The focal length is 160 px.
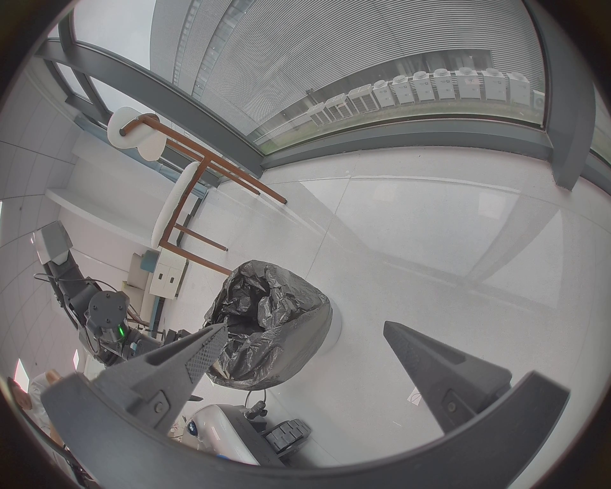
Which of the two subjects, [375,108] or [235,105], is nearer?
[375,108]

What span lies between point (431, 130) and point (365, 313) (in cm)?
55.0

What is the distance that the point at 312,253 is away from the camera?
545mm

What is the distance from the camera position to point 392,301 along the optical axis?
0.337 m

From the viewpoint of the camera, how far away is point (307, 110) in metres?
0.589

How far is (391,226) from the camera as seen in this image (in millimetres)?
399

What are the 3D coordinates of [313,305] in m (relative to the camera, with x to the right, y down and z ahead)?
(0.017, 0.093, 0.250)

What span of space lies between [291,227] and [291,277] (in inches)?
16.17

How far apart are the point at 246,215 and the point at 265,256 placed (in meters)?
0.431

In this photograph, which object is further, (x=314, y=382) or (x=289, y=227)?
(x=289, y=227)

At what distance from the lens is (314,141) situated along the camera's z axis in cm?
71.9

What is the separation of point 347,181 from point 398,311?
44.4cm

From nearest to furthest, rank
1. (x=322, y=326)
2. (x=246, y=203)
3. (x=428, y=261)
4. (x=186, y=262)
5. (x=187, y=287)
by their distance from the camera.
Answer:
1. (x=322, y=326)
2. (x=428, y=261)
3. (x=246, y=203)
4. (x=187, y=287)
5. (x=186, y=262)

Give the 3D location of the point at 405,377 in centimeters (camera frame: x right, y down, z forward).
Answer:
(21.4, 27.2, 25.1)

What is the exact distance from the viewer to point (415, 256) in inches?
13.17

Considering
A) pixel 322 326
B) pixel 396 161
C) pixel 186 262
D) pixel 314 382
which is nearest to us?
pixel 322 326

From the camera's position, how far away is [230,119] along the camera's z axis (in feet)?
2.559

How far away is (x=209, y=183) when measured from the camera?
2016 millimetres

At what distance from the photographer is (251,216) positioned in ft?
3.138

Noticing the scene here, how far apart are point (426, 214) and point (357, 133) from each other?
0.414 metres

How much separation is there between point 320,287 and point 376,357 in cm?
24.1

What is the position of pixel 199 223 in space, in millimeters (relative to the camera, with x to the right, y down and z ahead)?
(-1439, -309, 2045)

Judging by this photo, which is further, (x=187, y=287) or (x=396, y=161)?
(x=187, y=287)
